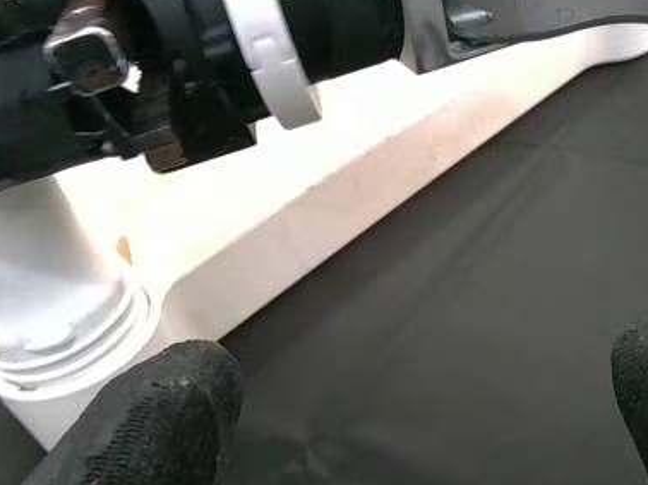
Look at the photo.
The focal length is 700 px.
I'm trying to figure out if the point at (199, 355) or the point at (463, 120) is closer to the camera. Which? the point at (199, 355)
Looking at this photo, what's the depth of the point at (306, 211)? approx. 28.0 cm
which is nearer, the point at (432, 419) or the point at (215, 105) the point at (215, 105)
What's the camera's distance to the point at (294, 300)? approx. 28.8 cm
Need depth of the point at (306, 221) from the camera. approx. 28.2 cm
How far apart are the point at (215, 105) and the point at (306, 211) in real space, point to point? approx. 13.6 cm
